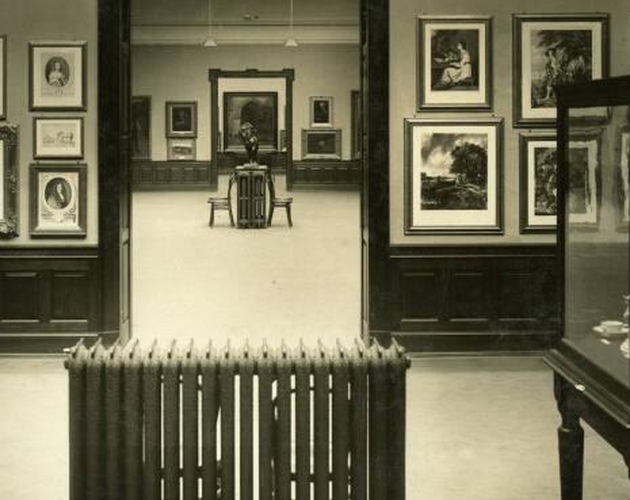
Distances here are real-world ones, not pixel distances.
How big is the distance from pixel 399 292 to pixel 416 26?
2465 millimetres

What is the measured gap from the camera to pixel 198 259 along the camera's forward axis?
1399 cm

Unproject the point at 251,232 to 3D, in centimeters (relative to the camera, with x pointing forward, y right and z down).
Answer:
(1753, -125, -35)

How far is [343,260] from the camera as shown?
13.9 meters

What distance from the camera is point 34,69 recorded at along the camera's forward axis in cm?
796

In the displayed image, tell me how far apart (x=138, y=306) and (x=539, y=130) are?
16.0 ft

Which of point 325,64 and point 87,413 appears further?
point 325,64

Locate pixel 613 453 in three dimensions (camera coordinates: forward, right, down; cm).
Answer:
(623, 198, 135)

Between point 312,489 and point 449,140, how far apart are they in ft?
16.6

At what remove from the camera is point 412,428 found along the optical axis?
657 cm

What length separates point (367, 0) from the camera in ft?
26.7

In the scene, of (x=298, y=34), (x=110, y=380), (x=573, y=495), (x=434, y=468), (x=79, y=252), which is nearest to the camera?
(x=110, y=380)

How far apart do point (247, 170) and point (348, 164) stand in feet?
33.1

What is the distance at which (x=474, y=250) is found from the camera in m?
8.48

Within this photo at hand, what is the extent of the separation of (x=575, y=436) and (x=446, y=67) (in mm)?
4662

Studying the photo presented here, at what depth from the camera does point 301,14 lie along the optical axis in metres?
24.1

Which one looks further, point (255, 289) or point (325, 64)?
point (325, 64)

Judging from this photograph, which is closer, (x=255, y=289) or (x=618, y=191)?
(x=618, y=191)

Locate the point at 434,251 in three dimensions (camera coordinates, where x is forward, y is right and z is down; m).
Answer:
(8.45, 1.10, 0.01)

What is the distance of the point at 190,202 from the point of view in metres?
23.6

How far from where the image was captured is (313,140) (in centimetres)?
2756

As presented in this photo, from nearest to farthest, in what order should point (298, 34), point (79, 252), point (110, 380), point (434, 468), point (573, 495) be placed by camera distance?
point (110, 380), point (573, 495), point (434, 468), point (79, 252), point (298, 34)

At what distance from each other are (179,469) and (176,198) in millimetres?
21494
